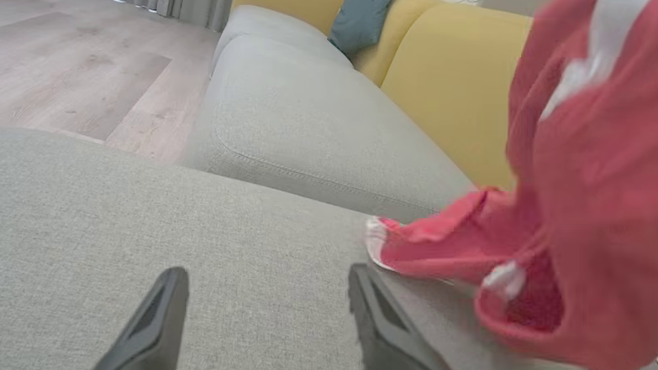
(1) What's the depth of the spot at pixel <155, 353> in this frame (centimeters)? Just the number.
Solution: 7
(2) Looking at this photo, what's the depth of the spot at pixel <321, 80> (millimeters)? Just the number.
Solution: 1116
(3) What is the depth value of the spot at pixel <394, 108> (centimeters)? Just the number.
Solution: 126
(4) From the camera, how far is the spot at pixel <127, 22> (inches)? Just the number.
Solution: 106
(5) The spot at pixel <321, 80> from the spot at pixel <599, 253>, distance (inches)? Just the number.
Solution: 38
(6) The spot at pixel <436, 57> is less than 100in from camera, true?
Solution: Yes.
